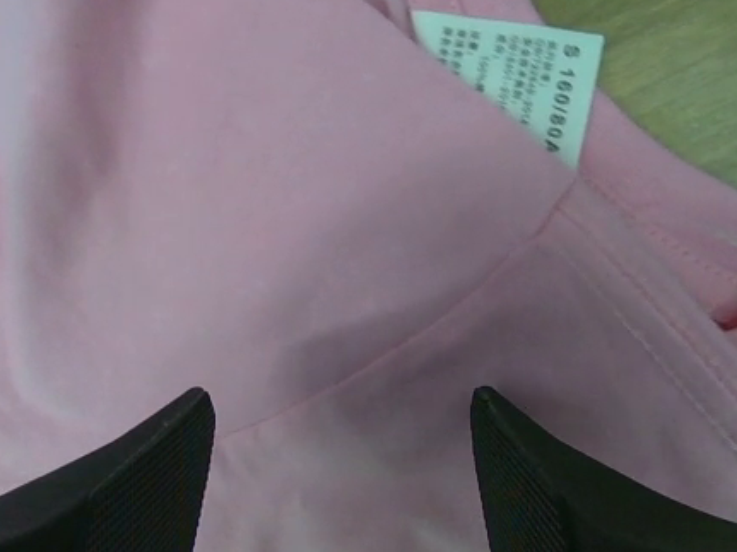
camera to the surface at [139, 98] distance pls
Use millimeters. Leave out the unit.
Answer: 181
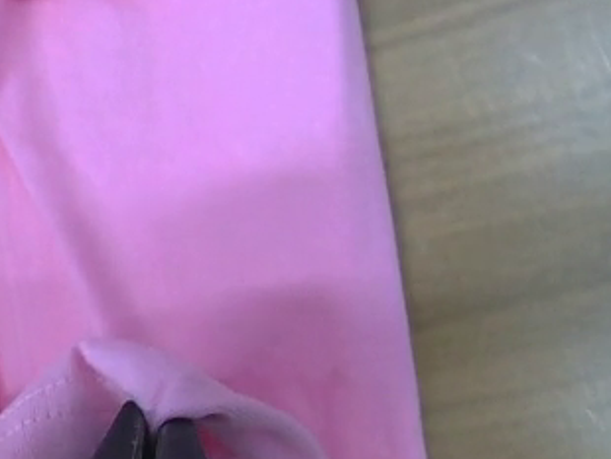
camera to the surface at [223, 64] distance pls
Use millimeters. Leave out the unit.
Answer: 203
